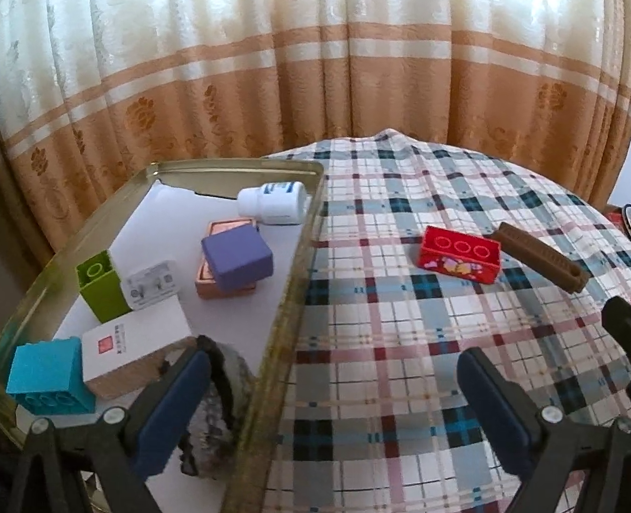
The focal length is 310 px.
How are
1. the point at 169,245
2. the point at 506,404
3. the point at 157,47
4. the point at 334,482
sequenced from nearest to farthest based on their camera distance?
the point at 506,404
the point at 334,482
the point at 169,245
the point at 157,47

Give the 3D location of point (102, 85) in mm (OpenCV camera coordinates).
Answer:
(-464, -368, 463)

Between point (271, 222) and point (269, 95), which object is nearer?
point (271, 222)

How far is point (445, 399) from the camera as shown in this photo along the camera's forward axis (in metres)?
0.151

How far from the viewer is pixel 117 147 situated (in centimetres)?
60.5

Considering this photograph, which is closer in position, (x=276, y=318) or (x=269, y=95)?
(x=276, y=318)

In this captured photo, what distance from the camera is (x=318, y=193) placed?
0.768 ft

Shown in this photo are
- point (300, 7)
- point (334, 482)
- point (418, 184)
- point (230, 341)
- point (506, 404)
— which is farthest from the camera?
point (300, 7)

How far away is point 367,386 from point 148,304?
142 millimetres

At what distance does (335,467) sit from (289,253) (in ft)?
0.510

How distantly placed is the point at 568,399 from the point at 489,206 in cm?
21.5

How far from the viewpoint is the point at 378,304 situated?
20.9 cm

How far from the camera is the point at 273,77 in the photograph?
491 millimetres

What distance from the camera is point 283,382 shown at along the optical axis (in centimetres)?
15.3

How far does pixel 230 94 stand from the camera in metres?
0.534

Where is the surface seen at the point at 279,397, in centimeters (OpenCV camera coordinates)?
(-1.9, 7.3, 14.6)

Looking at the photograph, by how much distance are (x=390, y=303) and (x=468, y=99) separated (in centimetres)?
51.2

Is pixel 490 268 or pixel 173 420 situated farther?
pixel 490 268

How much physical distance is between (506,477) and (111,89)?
791 millimetres

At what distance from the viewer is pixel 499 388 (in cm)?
7.4

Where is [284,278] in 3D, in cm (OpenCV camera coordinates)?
(-2.2, 1.6, 21.9)

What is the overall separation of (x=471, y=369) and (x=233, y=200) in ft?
0.898

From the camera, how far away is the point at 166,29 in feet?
1.502
